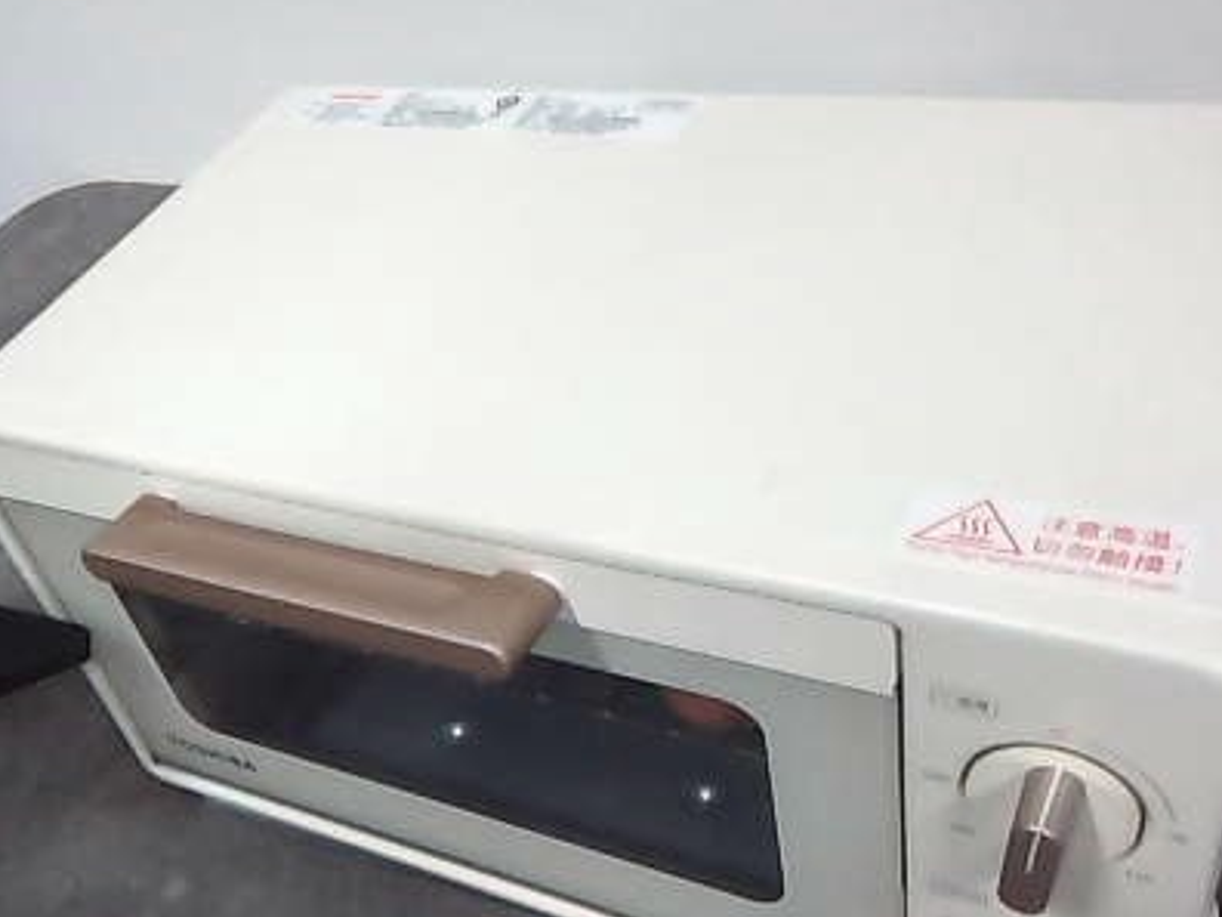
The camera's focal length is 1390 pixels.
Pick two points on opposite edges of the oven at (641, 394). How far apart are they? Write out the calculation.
Real span ≈ 26.7 cm
Endpoints: (519, 904), (713, 99)
Span in the image = sqrt((713 - 519)^2 + (904 - 99)^2) = 828 px
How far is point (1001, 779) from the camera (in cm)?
29.9
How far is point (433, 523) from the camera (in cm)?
33.6
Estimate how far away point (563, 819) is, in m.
0.45
